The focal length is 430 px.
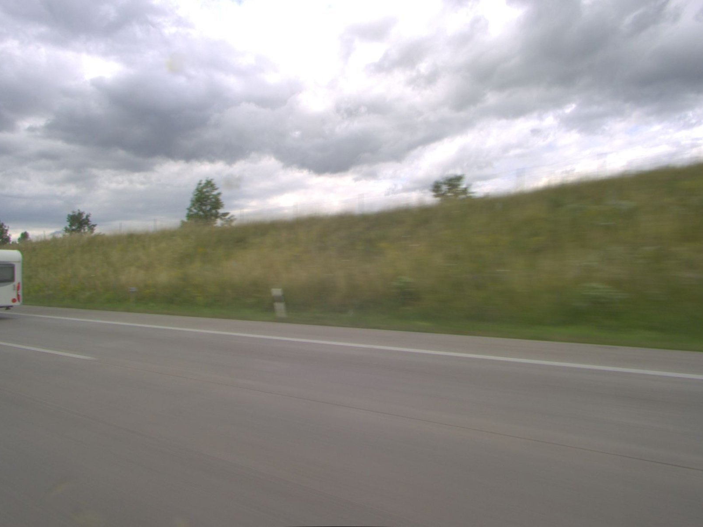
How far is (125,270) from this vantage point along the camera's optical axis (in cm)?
2904

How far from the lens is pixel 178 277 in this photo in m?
24.4

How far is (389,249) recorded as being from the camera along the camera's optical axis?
20068 mm

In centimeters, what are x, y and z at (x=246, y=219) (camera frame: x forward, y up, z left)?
(3217, 319, 790)

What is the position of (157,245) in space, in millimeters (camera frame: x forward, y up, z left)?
(33338, 1369, 15240)

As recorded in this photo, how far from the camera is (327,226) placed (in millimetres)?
26644

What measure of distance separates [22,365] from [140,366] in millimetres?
2042

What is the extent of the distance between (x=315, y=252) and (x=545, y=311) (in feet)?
39.8

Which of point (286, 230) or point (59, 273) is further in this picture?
point (59, 273)

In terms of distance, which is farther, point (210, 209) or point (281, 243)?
point (210, 209)

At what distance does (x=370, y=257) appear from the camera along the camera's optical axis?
20617 millimetres

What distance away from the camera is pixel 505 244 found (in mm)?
18279

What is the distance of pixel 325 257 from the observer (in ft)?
67.8

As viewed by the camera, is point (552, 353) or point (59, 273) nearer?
point (552, 353)

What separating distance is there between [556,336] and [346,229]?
54.5 ft

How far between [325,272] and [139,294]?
1150 centimetres

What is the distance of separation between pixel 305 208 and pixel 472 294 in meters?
16.6

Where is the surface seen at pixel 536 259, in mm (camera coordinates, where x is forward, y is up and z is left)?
(15619, 121, -6586)

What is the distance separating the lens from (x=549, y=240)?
1783 centimetres

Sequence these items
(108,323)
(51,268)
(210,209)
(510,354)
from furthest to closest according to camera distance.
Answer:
1. (210,209)
2. (51,268)
3. (108,323)
4. (510,354)

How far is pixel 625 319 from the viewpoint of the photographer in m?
12.6

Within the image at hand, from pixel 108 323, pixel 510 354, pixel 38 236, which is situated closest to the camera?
pixel 510 354

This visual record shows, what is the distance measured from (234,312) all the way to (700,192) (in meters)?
19.6
